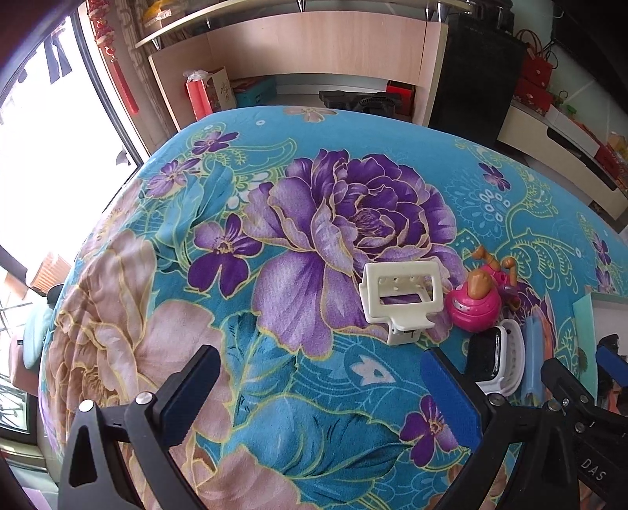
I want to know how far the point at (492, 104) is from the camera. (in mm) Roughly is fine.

Its depth is about 671 millimetres.

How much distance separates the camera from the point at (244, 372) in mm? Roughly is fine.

145 millimetres or so.

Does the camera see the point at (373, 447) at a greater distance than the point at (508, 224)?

No

